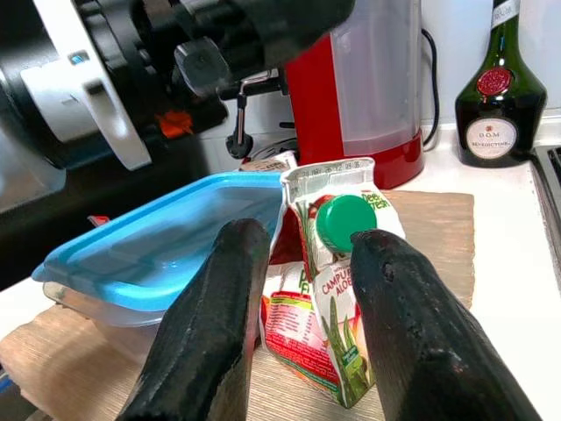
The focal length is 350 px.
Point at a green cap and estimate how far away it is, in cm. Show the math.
Pixel: (344, 222)
Edges: (323, 242), (364, 200)
Size in pixels = sqrt((364 - 323)^2 + (242 - 200)^2) = 59 px
Physical size ≈ 3.1 cm
Distance from the camera = focal length * physical size / size in pixels = 350 * 3.1 / 59 = 18.4 cm
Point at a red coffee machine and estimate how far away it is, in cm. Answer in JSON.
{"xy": [369, 96], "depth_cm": 42.6}
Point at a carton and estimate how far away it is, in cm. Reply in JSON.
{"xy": [329, 289], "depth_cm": 17.7}
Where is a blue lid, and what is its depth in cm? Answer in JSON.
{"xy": [166, 227], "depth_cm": 26.7}
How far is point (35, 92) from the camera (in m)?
0.111
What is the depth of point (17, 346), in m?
0.289
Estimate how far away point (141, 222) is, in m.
0.282
